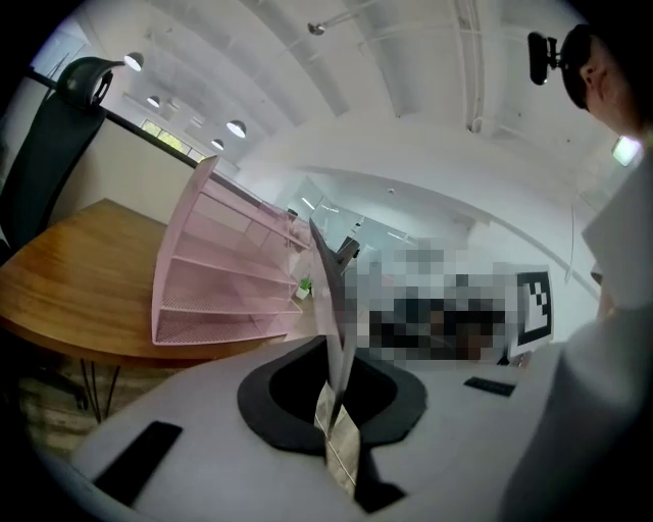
Tell me which of point 301,140 and point 335,209 is more distant from the lens. Answer in a sentence.
Answer:
Between point 301,140 and point 335,209, the object deeper in the scene is point 335,209.
Judging from the image, how far is point 403,134 from point 371,233? (in feet) Answer in a sentence.
Answer:
The straight-line distance between point 403,134 and point 371,233 is 7.2 feet.
Of point 371,233 and point 403,134, which lies nearer to the camera? Answer in a sentence.
Answer:
The nearer to the camera, of point 371,233 and point 403,134, is point 403,134.
how far between point 301,140 and point 429,212
(in feet) Answer in a sentence.
Answer:
Between point 301,140 and point 429,212, the distance is 10.9 feet.
How far does the camera sit from point 381,245? (in feet) Answer in a sentence.
Answer:
The range from the camera to point 381,245 is 11.2 feet.
How far would I have to move to get from point 381,245 to point 432,212 in a straight line? (in feet) Answer in a sentence.
Answer:
The Euclidean distance from point 381,245 to point 432,212 measures 4.5 feet.
